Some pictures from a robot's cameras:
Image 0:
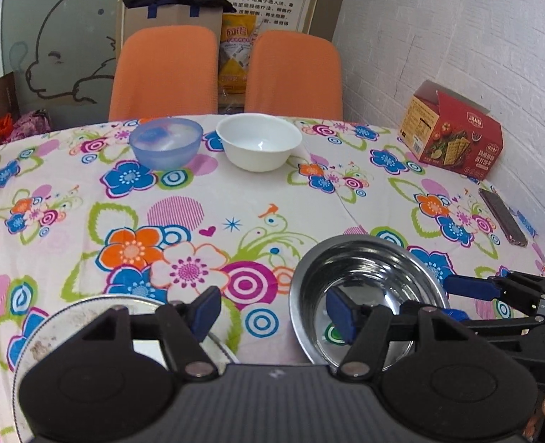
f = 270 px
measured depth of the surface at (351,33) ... 97.7 cm
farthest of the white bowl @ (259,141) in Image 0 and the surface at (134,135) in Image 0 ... The white bowl @ (259,141) in Image 0
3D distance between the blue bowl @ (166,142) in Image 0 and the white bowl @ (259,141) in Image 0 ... 13.8 cm
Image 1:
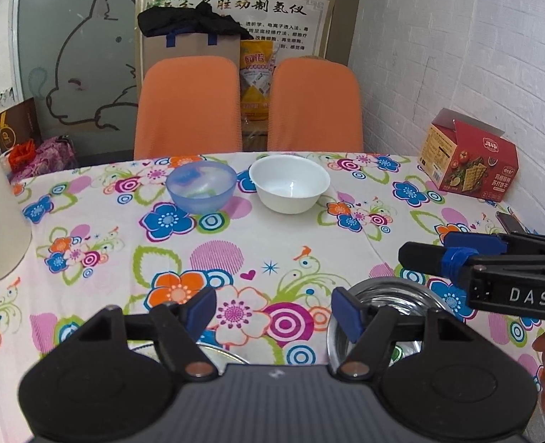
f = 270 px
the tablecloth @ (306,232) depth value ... 35.2 cm
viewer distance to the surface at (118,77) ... 106.7 cm
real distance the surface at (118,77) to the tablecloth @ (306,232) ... 135.2 cm
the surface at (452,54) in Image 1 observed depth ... 56.1 cm
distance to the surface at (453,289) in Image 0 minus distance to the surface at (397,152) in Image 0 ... -28.5 cm
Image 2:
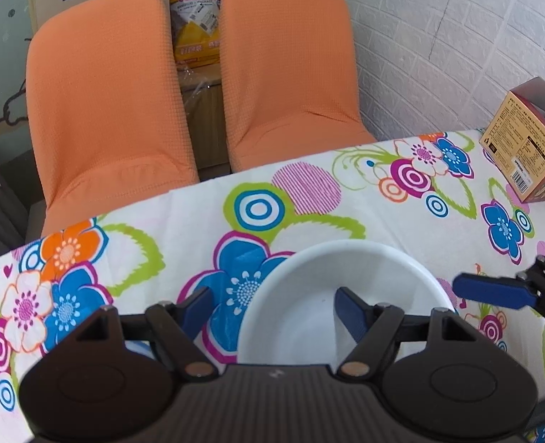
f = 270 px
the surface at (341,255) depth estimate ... 13.4 cm
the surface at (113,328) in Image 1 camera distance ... 7.4 cm
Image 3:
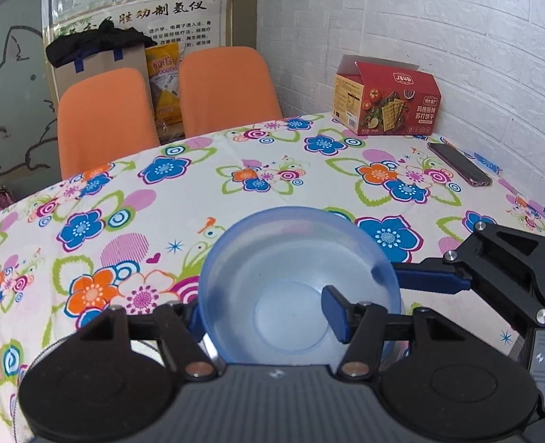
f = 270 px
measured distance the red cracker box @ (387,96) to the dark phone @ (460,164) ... 20.0 cm
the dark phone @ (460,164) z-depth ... 42.1 cm
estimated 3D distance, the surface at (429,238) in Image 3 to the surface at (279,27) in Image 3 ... 113.7 cm
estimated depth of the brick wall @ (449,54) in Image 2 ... 44.4 cm
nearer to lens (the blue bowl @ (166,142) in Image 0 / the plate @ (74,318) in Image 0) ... The plate
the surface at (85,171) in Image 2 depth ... 50.0 cm
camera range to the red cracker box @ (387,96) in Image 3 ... 45.7 cm
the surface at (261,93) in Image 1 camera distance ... 112.9 cm
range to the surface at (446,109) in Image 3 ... 49.9 cm
